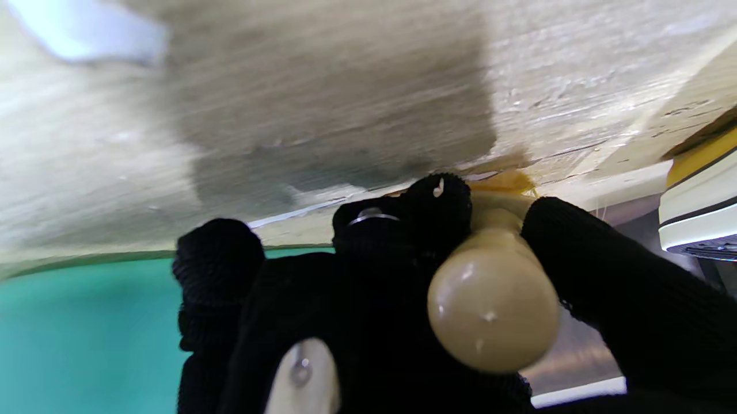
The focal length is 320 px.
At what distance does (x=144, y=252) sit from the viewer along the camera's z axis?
0.400 ft

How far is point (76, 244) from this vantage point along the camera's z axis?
9.6 cm

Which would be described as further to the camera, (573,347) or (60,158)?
(573,347)

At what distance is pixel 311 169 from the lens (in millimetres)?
82

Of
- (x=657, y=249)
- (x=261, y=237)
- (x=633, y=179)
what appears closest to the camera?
(x=261, y=237)

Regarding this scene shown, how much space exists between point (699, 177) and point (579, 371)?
1.269 feet

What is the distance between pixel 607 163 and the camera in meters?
0.161

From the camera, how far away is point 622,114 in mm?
95

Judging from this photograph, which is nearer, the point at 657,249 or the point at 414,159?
the point at 414,159

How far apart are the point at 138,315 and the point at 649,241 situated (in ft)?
1.868

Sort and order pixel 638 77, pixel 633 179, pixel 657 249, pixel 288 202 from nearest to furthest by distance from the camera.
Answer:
pixel 638 77
pixel 288 202
pixel 633 179
pixel 657 249

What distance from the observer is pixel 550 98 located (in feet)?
0.245

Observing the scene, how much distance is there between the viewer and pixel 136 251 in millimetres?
118

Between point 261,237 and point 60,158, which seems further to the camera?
point 261,237

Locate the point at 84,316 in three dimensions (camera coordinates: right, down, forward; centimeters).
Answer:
(-9.9, 3.8, 10.6)

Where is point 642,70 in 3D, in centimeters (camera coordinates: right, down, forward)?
(6.1, -3.1, 7.1)

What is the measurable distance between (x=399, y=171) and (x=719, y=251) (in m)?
0.186

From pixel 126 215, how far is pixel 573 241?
0.367 ft

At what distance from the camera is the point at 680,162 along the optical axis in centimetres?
17.0

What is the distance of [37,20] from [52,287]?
0.115m

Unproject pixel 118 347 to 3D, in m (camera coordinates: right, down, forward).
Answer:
(-0.090, 0.050, 0.108)

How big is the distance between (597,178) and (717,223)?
0.219 feet

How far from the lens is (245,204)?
9.7 cm
